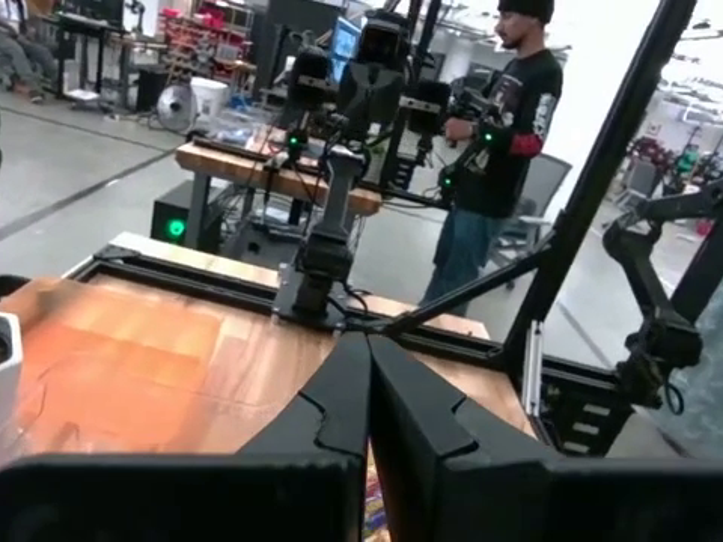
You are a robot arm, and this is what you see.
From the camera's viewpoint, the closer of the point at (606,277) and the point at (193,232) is the point at (193,232).
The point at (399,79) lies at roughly fifty-seven centimetres from the camera.
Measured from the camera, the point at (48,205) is three hundred eighteen centimetres away.
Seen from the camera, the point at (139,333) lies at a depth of sixty-seven centimetres.
